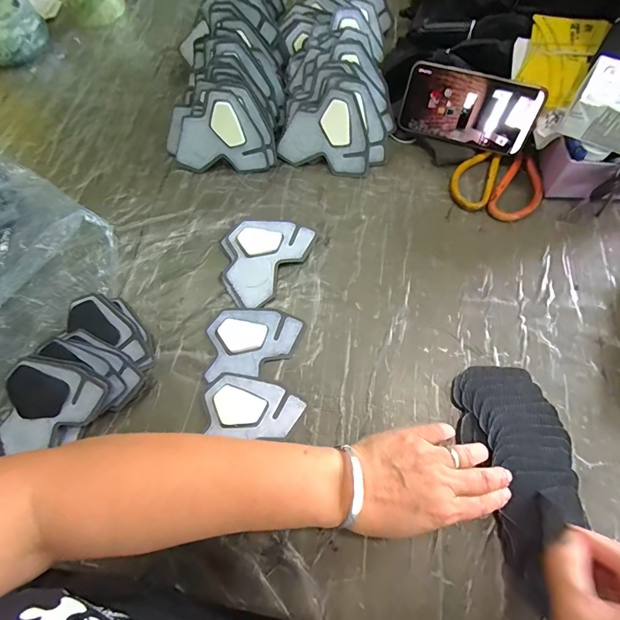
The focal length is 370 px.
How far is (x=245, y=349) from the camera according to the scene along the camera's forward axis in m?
0.41

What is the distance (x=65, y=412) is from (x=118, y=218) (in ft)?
0.85

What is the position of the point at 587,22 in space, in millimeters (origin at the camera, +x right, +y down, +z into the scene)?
(337, -349, 445)

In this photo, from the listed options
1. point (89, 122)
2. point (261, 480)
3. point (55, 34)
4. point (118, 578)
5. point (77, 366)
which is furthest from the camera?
point (55, 34)

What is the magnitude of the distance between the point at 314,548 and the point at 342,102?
0.51 m

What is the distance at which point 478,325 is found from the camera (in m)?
0.40

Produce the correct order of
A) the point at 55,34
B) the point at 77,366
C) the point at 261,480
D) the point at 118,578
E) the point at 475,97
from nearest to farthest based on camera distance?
the point at 261,480
the point at 118,578
the point at 77,366
the point at 475,97
the point at 55,34

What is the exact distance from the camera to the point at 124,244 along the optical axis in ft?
1.54

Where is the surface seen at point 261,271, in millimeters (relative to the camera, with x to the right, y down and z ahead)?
(-59, -47, 442)

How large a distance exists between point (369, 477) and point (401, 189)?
356mm

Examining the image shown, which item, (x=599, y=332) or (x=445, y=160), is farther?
(x=445, y=160)

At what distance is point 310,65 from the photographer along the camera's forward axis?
49.7cm

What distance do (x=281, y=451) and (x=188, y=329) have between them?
0.21 metres

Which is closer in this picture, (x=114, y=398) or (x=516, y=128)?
(x=114, y=398)

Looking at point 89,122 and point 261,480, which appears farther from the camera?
point 89,122

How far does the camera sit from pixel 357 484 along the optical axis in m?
0.27

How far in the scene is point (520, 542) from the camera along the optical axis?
0.31m

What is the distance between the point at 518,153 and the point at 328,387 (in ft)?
1.25

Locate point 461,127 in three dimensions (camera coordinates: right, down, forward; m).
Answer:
(0.192, -0.232, 0.464)

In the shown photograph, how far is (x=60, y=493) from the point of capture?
21.6 cm

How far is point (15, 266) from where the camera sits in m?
0.39

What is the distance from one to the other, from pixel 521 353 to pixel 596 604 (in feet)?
0.69

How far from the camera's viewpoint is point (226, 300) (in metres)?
0.44
